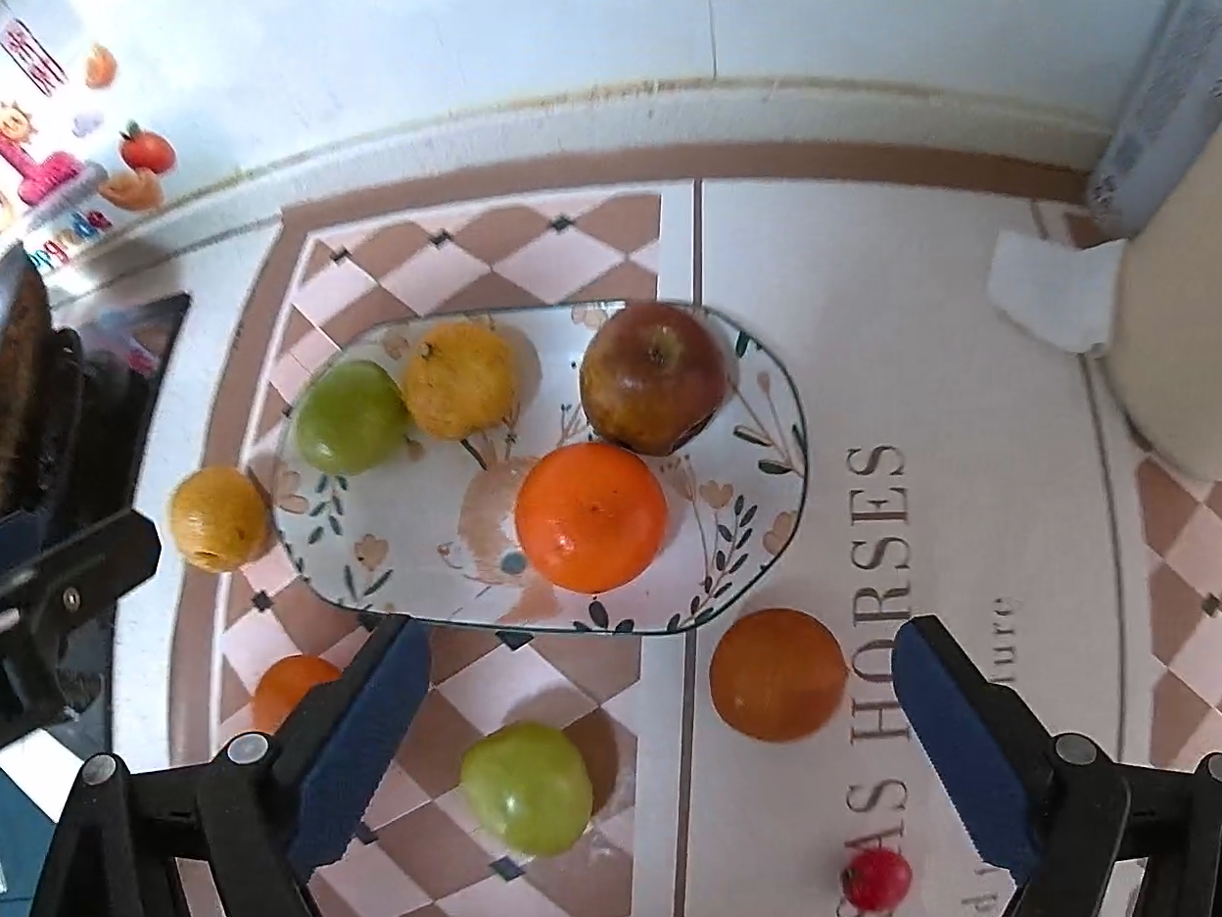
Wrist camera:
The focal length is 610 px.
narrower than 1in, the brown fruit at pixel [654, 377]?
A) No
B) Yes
A
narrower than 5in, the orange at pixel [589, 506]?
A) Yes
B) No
A
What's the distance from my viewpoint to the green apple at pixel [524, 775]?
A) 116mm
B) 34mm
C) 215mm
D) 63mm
C
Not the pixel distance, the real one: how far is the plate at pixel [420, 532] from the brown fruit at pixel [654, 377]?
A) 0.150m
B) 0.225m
A
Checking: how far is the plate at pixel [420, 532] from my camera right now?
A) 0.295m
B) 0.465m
A
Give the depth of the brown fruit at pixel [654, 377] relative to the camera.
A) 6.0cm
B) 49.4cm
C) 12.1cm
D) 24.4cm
D
